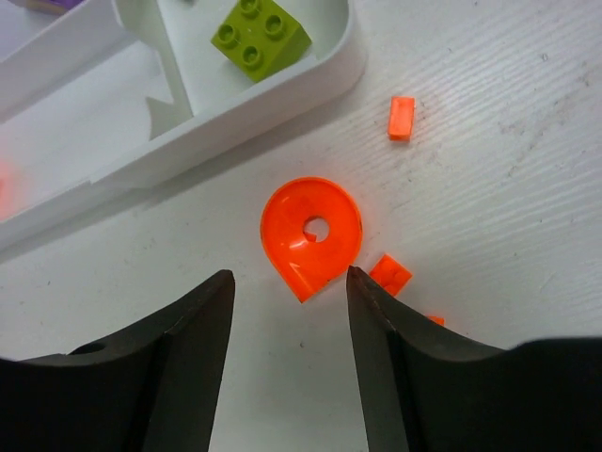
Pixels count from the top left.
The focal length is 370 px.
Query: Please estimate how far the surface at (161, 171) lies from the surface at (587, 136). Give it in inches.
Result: I get 7.5 in.
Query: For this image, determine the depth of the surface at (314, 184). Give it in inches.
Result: I'd estimate 6.9 in.
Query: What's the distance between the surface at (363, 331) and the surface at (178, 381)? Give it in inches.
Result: Roughly 2.0 in in a straight line.
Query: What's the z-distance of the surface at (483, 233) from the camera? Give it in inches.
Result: Roughly 6.4 in.
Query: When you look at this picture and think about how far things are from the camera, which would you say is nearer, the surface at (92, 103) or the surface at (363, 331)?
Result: It's the surface at (363, 331).
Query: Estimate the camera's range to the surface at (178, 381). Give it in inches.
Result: Estimated at 3.2 in.
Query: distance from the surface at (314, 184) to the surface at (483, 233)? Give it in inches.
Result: That's roughly 3.1 in.
